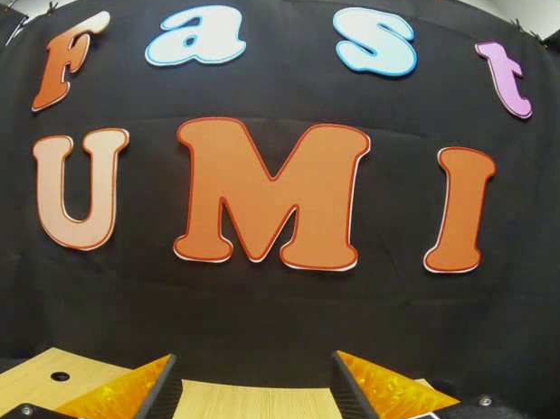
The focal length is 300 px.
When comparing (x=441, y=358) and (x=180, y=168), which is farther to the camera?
(x=441, y=358)

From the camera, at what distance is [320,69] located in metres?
0.533

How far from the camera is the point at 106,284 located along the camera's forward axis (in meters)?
0.526

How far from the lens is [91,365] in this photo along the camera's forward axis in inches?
21.12

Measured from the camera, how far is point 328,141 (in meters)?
0.531

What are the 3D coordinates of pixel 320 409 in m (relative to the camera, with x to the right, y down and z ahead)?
(0.107, 0.498, 0.495)

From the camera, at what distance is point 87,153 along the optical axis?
505 mm

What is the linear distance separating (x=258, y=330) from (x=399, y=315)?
0.316 metres

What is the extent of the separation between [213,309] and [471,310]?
0.637 m

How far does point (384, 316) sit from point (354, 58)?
64.1cm

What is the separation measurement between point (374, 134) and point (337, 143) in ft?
0.279

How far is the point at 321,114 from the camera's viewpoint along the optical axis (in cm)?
53.4

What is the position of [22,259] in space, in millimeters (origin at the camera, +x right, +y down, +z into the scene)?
(-652, 129, 509)

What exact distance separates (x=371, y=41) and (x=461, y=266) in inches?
24.58

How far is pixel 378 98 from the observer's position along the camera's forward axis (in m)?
0.541

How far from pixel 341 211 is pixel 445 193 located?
0.817ft

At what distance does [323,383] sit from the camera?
0.579m

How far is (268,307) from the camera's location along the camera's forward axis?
548mm

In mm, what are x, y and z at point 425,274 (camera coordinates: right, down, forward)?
(324, 154, 565)
